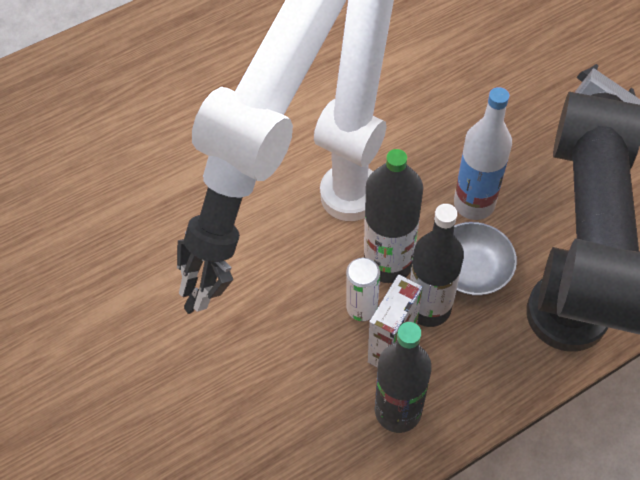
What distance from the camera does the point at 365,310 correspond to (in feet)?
4.616

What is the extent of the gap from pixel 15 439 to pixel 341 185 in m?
0.680

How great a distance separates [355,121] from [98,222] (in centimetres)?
53.2

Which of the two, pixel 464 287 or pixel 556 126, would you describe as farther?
pixel 556 126

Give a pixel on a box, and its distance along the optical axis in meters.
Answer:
[393,316], 1.275 meters

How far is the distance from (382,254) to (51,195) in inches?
25.40

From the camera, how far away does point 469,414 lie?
136.0 cm

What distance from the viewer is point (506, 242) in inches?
58.38

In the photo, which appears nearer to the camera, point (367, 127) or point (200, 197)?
point (367, 127)

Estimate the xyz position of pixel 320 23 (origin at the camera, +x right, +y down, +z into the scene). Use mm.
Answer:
(1, -259, 1023)

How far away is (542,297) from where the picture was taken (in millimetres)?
1343

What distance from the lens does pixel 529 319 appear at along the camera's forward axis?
4.673 feet

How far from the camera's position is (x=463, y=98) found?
1.684m

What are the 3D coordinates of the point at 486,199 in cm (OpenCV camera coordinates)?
(29.0, -7.0, 148.5)

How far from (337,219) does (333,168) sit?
115 mm

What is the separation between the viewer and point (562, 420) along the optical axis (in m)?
2.128

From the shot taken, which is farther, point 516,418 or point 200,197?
point 200,197

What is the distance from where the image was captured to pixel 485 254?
150.1cm
